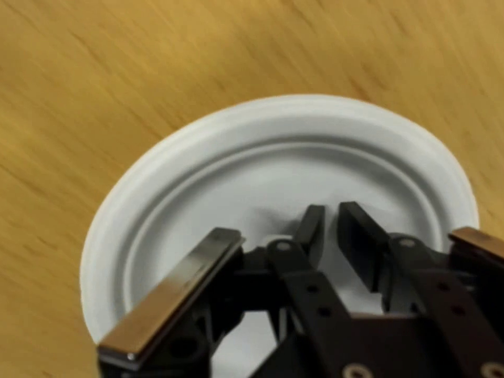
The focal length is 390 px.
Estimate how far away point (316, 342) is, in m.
0.081
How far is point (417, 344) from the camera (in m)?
0.083
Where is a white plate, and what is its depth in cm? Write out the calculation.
Position in the image: (284, 153)
Edges: (89, 229), (471, 189)
Size in the image = √((471 - 89)² + (229 - 189)²) = 384 px
Actual size ≈ 15.3 cm
Depth = focal length · actual size / size in the image = 390 · 15.3 / 384 = 15.5 cm
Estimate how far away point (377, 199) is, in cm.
16.2
